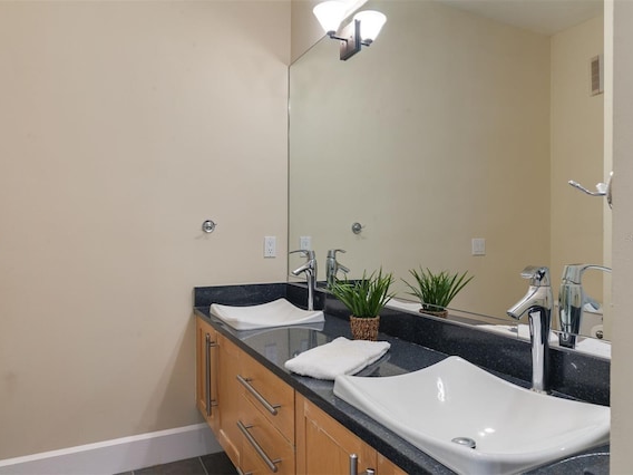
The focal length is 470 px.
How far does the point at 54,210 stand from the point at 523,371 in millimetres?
1931

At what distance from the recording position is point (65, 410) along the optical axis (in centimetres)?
209

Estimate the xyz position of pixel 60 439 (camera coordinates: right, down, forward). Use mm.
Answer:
(-1144, 904, 2089)

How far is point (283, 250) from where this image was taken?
2568 millimetres

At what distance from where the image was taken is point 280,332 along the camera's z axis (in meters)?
1.81

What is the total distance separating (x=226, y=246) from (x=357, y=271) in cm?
71

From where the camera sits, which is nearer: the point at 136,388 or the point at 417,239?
the point at 417,239

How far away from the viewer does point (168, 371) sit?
7.56 ft

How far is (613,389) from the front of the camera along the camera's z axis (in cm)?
48

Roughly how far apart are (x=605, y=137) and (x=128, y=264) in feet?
6.34

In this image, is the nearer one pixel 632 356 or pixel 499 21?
pixel 632 356

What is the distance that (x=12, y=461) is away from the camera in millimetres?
1994

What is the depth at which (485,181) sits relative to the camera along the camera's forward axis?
1451 millimetres

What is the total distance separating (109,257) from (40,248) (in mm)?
281

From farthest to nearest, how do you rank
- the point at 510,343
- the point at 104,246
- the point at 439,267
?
the point at 104,246 → the point at 439,267 → the point at 510,343

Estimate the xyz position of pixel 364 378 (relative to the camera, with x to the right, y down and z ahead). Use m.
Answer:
(0.12, 0.34, 1.13)

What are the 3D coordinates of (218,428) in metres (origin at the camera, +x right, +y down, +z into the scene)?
(-0.42, 0.81, 2.00)

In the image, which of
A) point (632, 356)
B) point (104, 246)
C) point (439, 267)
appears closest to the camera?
point (632, 356)

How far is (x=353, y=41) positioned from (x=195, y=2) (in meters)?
0.86

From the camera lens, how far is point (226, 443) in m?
1.89

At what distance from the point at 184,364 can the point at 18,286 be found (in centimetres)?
82

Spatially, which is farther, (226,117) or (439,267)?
(226,117)

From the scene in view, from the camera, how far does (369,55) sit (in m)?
2.07
